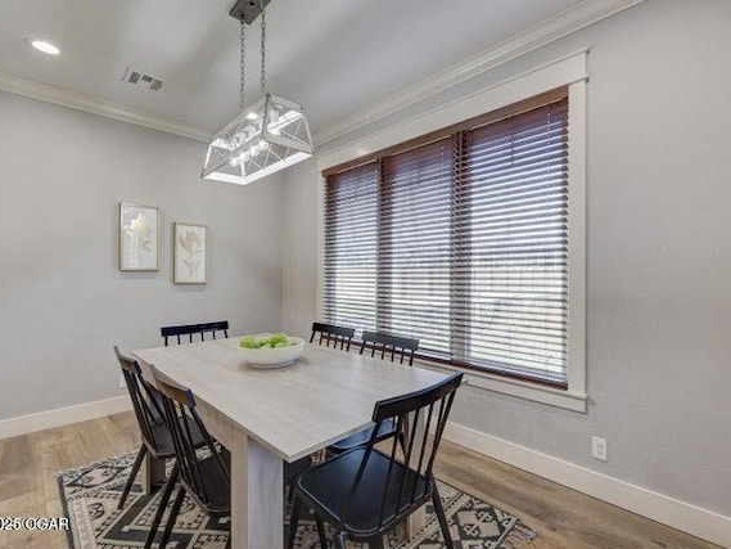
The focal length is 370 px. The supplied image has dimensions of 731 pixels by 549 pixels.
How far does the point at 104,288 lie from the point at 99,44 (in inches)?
74.5

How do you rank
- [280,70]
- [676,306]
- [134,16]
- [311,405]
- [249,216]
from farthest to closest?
1. [249,216]
2. [280,70]
3. [134,16]
4. [676,306]
5. [311,405]

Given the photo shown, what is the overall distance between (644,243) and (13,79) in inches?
171

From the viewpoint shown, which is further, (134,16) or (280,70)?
(280,70)

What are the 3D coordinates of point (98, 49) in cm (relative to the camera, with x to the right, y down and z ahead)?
(-175, -147, 249)

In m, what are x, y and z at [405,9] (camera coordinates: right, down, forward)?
(0.23, -1.48, 2.04)

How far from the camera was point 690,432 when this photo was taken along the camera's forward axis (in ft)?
5.43

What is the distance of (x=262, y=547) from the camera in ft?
3.95

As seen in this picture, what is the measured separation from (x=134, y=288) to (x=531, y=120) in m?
3.52

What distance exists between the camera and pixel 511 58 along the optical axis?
2.32m

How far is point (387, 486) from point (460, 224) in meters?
1.93

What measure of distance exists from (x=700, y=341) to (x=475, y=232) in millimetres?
1339

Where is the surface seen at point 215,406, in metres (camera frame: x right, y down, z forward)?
(-0.56, 0.49, 1.39)

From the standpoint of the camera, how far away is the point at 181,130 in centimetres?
365

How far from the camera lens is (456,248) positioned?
2650 mm

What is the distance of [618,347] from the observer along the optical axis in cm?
188

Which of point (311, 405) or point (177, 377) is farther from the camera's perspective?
point (177, 377)

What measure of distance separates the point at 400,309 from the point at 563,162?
1.63m

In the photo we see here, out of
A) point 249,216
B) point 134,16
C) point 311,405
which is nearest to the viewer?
point 311,405

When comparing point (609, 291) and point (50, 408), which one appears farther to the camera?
point (50, 408)

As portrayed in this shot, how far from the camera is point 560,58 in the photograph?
82.3 inches

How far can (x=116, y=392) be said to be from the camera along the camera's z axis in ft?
11.0

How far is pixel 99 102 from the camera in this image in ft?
10.4
